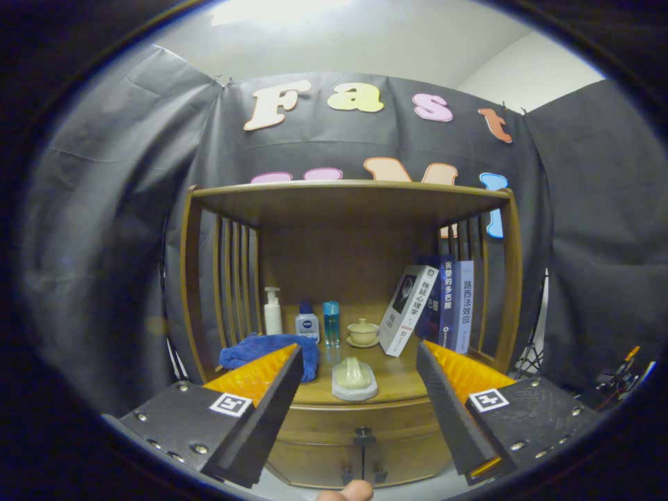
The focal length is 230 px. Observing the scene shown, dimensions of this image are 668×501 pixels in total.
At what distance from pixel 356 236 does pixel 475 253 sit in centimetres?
33.4

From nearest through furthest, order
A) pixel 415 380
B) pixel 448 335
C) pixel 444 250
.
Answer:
pixel 415 380
pixel 448 335
pixel 444 250

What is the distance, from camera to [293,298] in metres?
0.637

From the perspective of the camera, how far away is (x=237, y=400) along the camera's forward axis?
2.57 inches

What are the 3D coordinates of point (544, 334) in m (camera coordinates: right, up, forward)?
(1.113, -0.511, 0.733)

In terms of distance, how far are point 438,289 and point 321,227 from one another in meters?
0.366

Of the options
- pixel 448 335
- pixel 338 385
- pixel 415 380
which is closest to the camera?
pixel 338 385

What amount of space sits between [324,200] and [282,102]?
728mm

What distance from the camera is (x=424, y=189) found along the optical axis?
12.51 inches

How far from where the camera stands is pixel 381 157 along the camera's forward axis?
0.701 meters

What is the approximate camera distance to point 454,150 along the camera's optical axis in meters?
0.715

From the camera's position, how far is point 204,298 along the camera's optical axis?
67.1 centimetres

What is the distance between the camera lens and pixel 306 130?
717mm

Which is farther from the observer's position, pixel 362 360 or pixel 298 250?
pixel 298 250

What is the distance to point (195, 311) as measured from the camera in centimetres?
29.9

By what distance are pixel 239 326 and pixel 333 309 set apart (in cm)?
23.4

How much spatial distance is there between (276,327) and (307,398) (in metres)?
0.290

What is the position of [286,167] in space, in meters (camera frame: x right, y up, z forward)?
(-0.166, 0.320, 0.710)

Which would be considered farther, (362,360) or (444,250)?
(444,250)

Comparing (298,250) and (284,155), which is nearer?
(298,250)

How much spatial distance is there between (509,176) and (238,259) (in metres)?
1.082

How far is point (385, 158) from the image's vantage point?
697mm

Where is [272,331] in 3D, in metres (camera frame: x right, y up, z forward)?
(-0.170, -0.245, 0.559)
